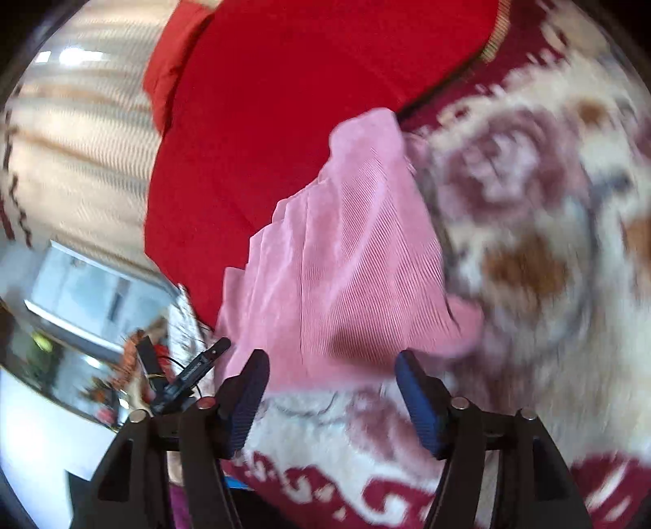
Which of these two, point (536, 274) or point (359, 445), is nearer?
point (536, 274)

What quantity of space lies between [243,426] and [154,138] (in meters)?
0.987

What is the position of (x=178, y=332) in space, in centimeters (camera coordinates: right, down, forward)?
(-58.4, 18.5, 81.7)

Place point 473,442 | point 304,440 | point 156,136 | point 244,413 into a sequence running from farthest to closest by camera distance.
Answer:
point 156,136
point 304,440
point 244,413
point 473,442

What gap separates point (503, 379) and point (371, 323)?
0.084m

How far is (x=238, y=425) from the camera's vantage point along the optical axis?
0.239ft

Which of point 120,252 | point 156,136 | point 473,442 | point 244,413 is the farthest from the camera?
point 120,252

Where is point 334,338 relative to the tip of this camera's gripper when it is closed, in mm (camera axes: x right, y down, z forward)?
(1, -2, 28)

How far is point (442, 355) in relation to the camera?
114mm

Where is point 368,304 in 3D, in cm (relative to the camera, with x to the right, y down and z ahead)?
(2.3, 1.2, 14.7)

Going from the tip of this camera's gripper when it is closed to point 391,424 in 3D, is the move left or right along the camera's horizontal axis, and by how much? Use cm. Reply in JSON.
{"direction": "right", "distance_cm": 3.9}

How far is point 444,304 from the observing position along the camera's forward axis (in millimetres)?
115

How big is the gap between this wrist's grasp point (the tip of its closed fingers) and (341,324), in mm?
29

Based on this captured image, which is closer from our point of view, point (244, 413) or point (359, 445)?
point (244, 413)

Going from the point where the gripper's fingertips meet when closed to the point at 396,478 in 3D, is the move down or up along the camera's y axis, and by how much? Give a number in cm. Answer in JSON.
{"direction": "down", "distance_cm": 8.6}

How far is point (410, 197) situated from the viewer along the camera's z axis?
5.91 inches

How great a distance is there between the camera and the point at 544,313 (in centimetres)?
9.5

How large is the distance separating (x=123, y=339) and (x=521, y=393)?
162.7 centimetres

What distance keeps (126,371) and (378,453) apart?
1.111m

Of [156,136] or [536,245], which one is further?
[156,136]

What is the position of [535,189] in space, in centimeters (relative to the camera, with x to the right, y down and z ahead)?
(13.5, -6.2, 11.3)

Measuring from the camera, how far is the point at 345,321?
155 millimetres

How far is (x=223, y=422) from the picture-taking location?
6.9cm

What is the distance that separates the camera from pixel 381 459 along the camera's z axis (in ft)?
0.440

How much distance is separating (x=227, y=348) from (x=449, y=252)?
31.2 cm

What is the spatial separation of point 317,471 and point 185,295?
2.973 ft

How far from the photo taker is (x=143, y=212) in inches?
33.96
